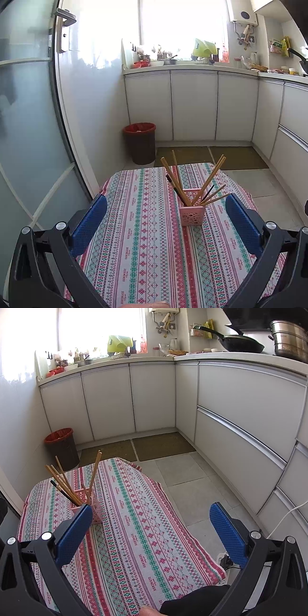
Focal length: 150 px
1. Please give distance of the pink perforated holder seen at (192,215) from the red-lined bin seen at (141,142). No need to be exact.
817 millimetres.
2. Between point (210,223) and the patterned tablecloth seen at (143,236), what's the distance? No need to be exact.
219 millimetres.
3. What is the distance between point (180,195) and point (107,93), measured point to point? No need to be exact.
821 millimetres.
